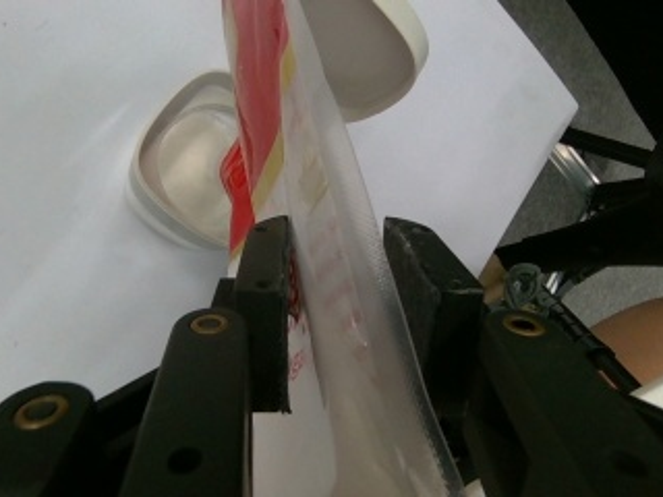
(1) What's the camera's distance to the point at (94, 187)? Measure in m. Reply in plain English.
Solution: The distance between the lens and the point at (94, 187) is 0.270 m.
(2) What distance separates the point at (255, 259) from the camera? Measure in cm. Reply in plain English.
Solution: The point at (255, 259) appears at a camera distance of 8.9 cm.
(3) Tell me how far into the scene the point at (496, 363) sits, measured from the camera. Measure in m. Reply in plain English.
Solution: From the viewpoint of this photo, the point at (496, 363) is 0.071 m away.
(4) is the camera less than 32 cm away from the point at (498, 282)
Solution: No.
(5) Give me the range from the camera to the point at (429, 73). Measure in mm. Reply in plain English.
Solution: Seen from the camera, the point at (429, 73) lies at a depth of 388 mm.
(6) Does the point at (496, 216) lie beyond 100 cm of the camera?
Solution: No.
